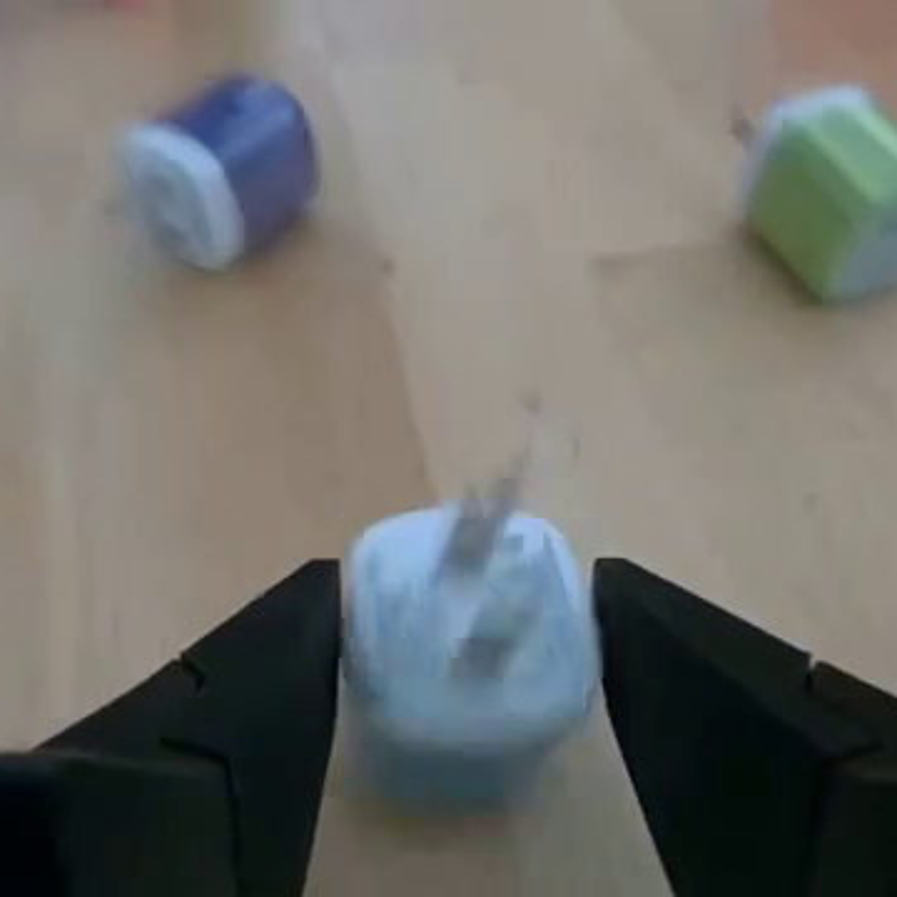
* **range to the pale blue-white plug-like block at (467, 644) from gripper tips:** 15 mm.
